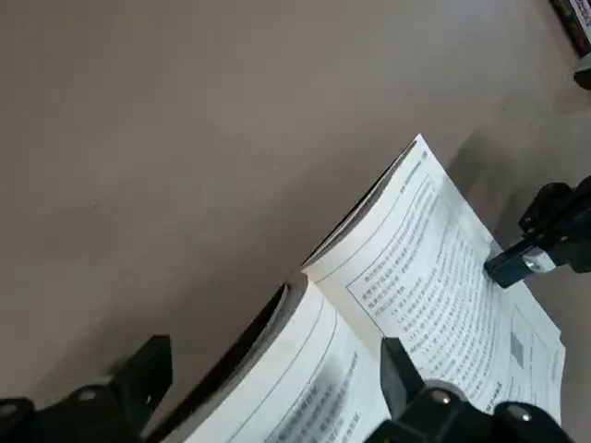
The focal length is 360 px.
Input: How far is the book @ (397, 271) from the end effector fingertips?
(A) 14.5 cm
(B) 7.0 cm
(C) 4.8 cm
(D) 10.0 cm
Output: (D) 10.0 cm
